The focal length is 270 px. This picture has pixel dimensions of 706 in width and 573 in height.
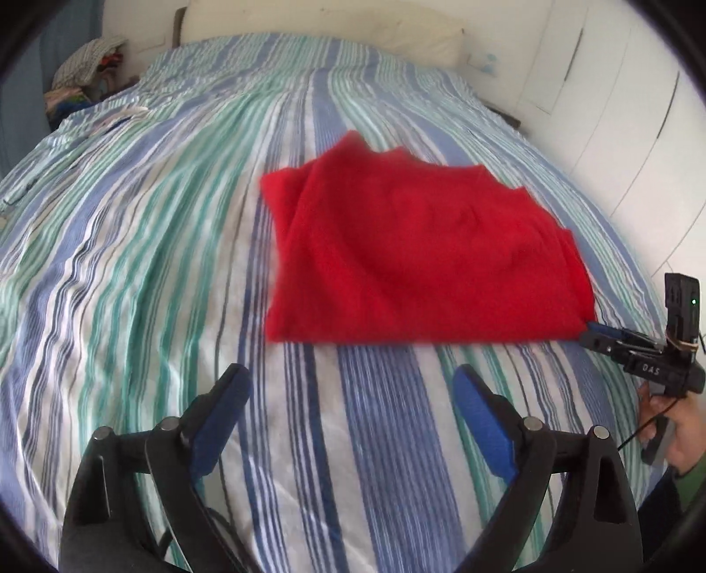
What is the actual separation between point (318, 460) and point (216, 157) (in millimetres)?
364

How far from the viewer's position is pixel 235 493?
11.3 centimetres

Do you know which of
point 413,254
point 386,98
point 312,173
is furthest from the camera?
point 386,98

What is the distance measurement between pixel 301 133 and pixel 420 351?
1.249ft

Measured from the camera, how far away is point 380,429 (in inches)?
6.01

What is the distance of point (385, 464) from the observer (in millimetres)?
141

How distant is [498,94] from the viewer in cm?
136.1

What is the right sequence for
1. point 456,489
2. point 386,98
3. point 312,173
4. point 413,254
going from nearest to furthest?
1. point 456,489
2. point 413,254
3. point 312,173
4. point 386,98

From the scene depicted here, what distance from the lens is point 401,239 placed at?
22.4cm

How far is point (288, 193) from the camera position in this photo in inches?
9.25

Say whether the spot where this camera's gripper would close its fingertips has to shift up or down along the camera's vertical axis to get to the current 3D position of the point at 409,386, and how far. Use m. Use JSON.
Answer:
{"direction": "down", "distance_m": 0.028}

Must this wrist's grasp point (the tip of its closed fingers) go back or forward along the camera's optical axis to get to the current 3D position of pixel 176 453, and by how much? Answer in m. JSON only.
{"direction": "back", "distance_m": 0.076}

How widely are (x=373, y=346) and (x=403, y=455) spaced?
3.04 inches

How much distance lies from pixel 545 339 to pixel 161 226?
1.248 ft

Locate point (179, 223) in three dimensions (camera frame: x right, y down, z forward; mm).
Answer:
(-165, -67, 223)

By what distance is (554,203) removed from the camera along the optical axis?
0.425 meters

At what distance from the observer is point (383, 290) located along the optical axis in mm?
197

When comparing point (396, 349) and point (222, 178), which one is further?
point (222, 178)

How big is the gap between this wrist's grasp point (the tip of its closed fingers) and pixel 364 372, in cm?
4.7

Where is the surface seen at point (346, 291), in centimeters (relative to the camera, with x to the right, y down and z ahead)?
(-0.2, -0.1, 19.2)

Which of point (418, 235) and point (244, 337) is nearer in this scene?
point (244, 337)

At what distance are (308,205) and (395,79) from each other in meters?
1.156

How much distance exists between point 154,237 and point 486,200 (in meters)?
0.381

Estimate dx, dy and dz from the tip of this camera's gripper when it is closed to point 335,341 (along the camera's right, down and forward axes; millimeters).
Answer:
(-9, -3, 42)

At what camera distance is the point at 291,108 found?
475 millimetres

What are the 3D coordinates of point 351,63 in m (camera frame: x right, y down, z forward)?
(0.012, -1.068, 0.937)

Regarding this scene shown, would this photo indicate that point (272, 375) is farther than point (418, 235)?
No
